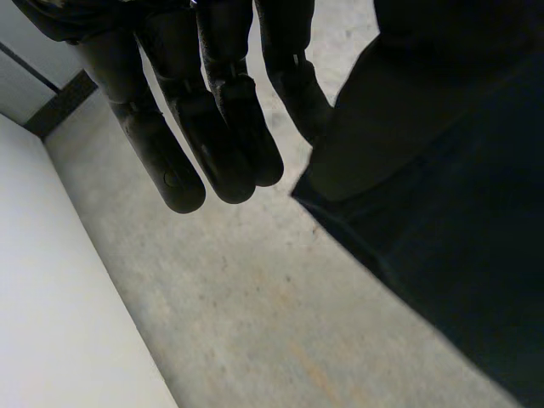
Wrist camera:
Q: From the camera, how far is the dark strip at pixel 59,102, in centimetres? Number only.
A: 107.6
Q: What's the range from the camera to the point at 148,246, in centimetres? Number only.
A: 78.2
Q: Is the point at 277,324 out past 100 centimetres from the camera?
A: Nope
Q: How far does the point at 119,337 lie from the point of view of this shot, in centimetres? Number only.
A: 62.7
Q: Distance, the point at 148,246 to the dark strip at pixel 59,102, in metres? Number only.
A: 0.662
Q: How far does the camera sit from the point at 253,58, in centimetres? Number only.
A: 93.2
